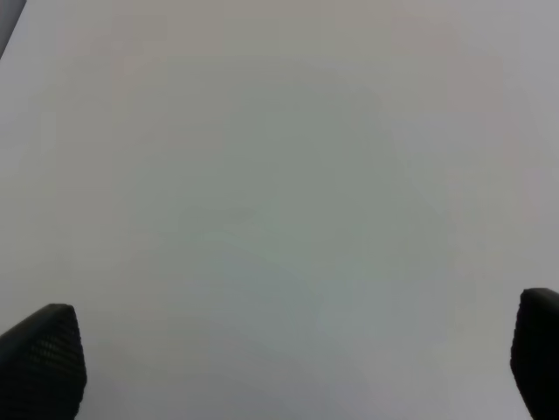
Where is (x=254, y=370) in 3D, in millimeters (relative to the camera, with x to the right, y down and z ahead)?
(-19, 106, 357)

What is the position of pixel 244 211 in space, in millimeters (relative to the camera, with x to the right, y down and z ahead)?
(-30, 0, 421)

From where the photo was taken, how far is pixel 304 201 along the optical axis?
1.406 feet

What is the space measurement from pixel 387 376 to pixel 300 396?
0.060 metres

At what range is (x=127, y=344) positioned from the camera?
36.3 cm

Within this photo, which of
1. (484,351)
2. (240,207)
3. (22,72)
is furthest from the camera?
(22,72)

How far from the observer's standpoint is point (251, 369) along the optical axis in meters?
0.357

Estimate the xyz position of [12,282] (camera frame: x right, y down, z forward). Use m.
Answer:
(-0.192, 0.050, 0.383)

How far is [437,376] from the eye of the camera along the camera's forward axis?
35.9 centimetres

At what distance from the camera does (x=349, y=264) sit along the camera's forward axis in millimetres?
400

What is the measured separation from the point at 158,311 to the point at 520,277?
0.871 feet

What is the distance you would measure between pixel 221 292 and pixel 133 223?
91 mm

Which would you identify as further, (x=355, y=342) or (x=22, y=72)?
(x=22, y=72)

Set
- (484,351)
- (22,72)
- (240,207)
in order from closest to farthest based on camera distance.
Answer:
(484,351) < (240,207) < (22,72)

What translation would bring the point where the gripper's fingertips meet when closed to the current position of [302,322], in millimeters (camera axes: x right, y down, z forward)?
(11, 50, 256)

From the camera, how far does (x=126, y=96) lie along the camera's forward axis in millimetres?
478

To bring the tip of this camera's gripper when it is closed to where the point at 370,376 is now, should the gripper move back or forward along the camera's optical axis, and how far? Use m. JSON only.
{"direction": "forward", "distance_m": 0.237}

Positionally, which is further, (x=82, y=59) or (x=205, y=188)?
(x=82, y=59)

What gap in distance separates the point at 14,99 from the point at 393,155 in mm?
334

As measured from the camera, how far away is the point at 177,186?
0.431 metres

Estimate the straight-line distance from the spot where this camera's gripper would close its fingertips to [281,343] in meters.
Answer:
0.255

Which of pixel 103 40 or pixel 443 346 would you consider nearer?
pixel 443 346

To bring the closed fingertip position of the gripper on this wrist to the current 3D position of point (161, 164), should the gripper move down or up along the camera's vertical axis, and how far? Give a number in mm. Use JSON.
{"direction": "up", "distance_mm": 66}

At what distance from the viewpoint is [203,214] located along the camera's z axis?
41.8 centimetres

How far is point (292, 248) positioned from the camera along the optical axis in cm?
40.6

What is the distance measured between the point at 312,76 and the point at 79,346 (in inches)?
16.58
